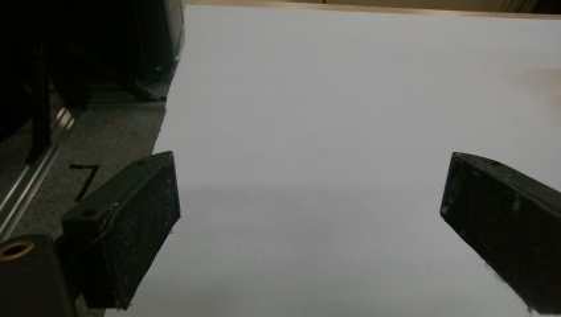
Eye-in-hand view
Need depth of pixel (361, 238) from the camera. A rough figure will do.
0.20 m
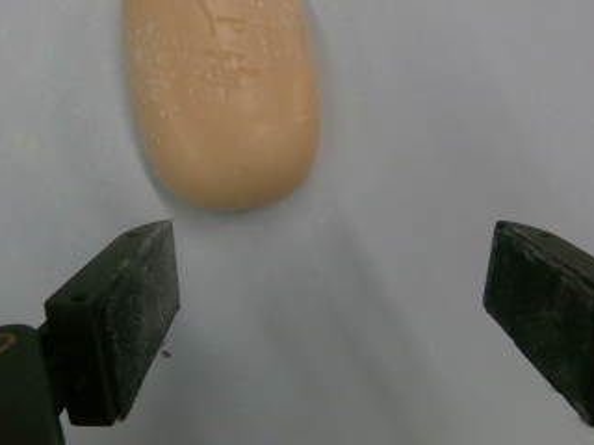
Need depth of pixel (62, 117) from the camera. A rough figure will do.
0.13 m
